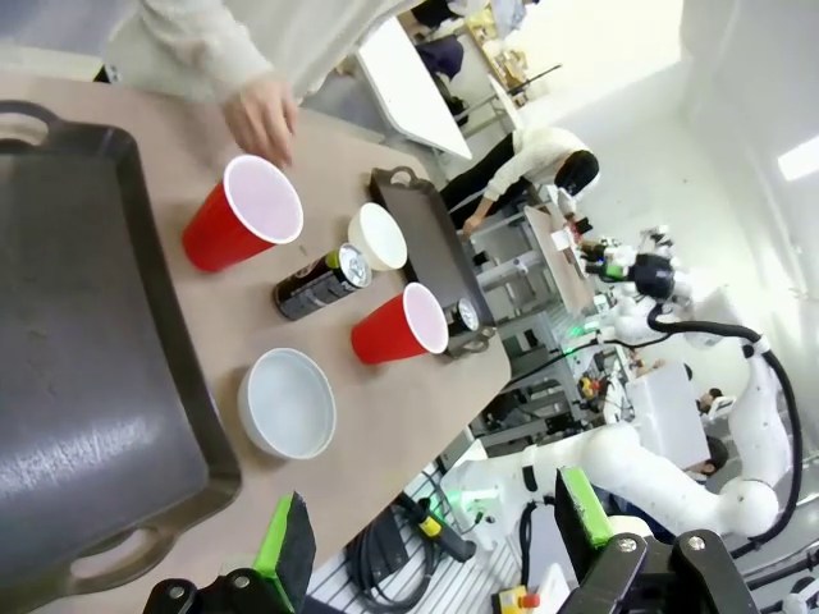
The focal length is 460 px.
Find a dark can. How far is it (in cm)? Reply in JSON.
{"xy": [339, 274], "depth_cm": 47.3}
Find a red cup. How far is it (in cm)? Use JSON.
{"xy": [225, 237], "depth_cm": 38.5}
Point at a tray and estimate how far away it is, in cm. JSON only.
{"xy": [115, 448], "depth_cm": 29.9}
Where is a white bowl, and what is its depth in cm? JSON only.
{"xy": [286, 395], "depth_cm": 47.8}
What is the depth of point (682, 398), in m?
2.036
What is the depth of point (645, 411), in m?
2.105
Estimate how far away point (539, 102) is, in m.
3.539
